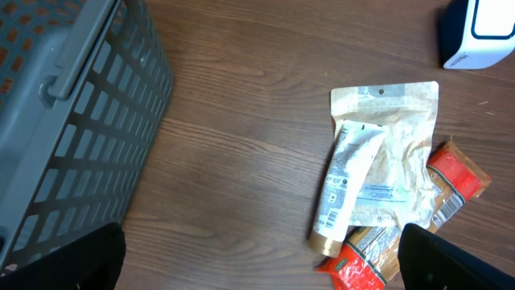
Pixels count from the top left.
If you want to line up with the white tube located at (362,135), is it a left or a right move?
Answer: right
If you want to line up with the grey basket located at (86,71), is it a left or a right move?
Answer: left
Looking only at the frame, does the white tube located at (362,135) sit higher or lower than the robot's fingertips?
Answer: higher
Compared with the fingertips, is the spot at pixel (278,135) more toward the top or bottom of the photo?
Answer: top
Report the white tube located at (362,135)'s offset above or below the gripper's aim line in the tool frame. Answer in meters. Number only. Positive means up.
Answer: -0.093
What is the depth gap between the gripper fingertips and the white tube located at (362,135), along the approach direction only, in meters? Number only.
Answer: 0.304
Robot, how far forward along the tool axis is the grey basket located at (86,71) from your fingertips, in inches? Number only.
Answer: 4.7
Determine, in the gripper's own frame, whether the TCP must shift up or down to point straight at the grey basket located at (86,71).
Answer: up
